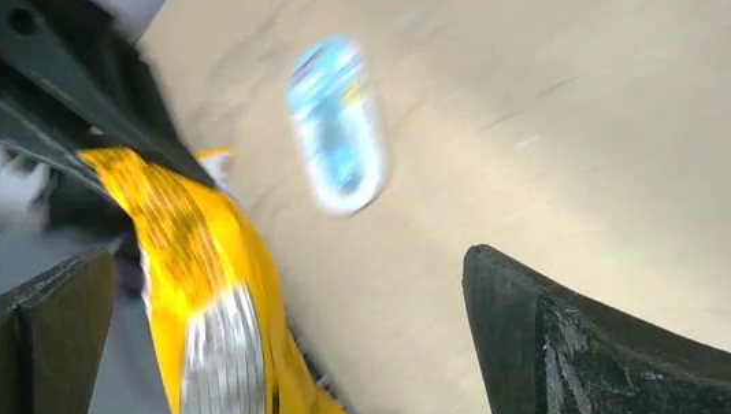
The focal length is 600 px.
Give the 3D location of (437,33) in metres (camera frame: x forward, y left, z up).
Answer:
(0.484, -0.056, 0.139)

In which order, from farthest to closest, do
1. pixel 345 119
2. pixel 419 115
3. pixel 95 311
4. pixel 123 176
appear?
pixel 345 119 > pixel 419 115 > pixel 123 176 > pixel 95 311

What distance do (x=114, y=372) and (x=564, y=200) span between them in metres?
0.468

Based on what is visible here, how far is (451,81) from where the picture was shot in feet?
1.536

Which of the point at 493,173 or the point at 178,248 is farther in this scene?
the point at 493,173

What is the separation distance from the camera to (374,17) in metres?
0.522

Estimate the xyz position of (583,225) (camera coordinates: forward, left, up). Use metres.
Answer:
(0.396, -0.137, -0.011)

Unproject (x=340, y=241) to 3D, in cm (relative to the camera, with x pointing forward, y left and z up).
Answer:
(49.1, 2.2, -2.8)

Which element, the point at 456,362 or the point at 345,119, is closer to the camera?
the point at 456,362

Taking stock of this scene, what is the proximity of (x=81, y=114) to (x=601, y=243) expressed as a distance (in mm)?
318

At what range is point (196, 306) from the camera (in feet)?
0.523

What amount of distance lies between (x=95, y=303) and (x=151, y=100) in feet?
0.367

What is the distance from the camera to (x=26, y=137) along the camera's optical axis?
0.599 ft

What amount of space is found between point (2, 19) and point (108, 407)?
51.8 cm

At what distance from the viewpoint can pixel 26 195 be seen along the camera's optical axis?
45.7 centimetres

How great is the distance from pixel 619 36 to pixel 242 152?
33.6 centimetres

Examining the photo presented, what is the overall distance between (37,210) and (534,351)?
46.4cm

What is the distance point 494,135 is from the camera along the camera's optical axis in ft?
1.446

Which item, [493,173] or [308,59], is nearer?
[493,173]

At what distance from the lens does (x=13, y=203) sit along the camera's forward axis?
454 mm

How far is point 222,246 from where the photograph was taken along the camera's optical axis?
171 millimetres

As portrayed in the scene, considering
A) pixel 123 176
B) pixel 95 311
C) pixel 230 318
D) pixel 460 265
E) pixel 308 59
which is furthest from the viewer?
pixel 308 59

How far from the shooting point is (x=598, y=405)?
0.089m
